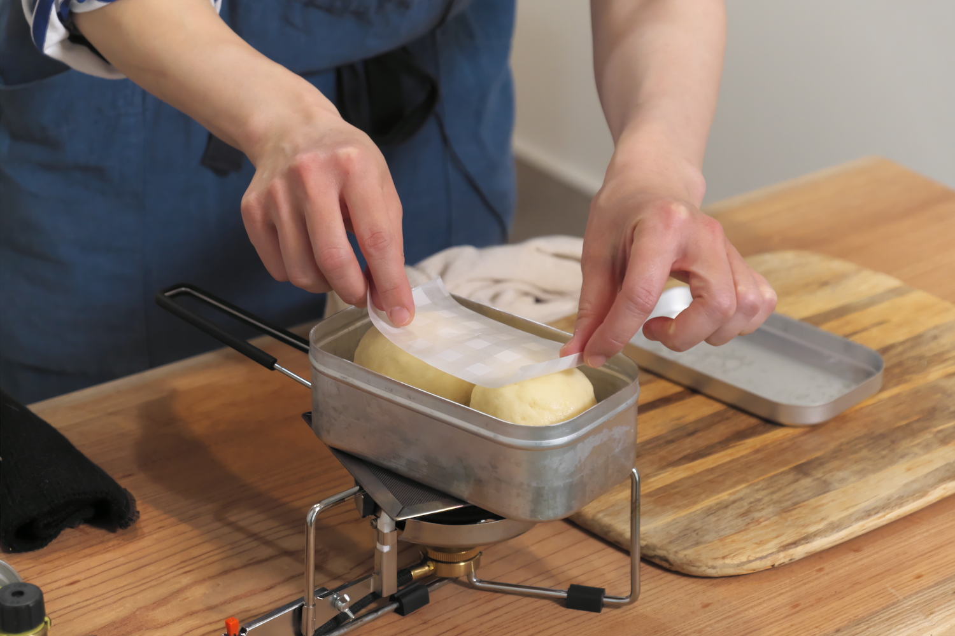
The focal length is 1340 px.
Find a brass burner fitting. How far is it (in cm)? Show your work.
Pixel: (452, 561)
Opposite edges: (421, 555), (479, 563)
Size in the image = sqrt((479 - 421)^2 + (563 - 555)^2) = 59 px
Real size ≈ 3.1 cm
Depth = focal length * real size / size in the image = 1340 * 3.1 / 59 = 70.4 cm
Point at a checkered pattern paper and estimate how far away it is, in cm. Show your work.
Pixel: (471, 341)
Opposite edges: (368, 307), (580, 364)
Size in the image = sqrt((580 - 368)^2 + (364 - 307)^2) = 220 px
Real size ≈ 11.4 cm
Depth = focal length * real size / size in the image = 1340 * 11.4 / 220 = 69.4 cm
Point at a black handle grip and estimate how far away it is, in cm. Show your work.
Pixel: (234, 314)
Opposite edges: (156, 293), (307, 352)
Size in the image = sqrt((307 - 156)^2 + (352 - 293)^2) = 162 px
Real size ≈ 9.3 cm
Depth = focal length * real size / size in the image = 1340 * 9.3 / 162 = 76.9 cm
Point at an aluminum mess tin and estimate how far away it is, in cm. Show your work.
Pixel: (473, 434)
Opposite edges: (312, 391), (633, 465)
Size in the image = sqrt((633 - 312)^2 + (465 - 391)^2) = 329 px
Real size ≈ 15.9 cm
Depth = focal length * real size / size in the image = 1340 * 15.9 / 329 = 64.8 cm
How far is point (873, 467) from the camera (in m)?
0.811
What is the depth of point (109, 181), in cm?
101.0
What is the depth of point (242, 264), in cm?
109.7
